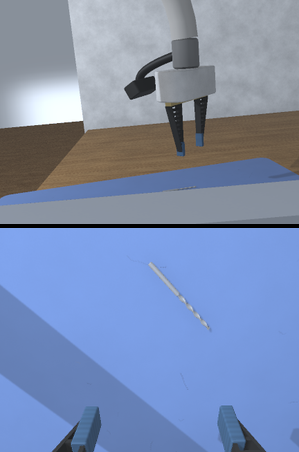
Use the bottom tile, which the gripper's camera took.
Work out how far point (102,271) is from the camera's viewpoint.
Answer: 0.166m
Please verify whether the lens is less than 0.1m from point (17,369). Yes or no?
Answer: no
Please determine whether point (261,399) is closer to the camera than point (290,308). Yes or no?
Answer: no
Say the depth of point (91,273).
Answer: 0.167m
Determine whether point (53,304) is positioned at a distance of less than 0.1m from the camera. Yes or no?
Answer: no
